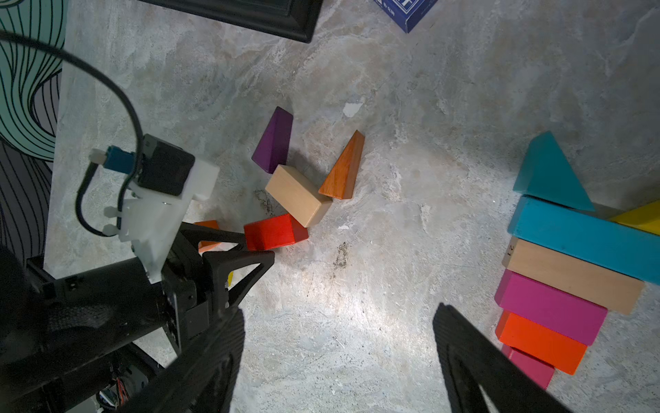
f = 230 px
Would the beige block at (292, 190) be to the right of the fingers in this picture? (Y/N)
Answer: N.
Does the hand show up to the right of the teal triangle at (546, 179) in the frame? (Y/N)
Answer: N.
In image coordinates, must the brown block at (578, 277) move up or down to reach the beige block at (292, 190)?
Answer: Up.
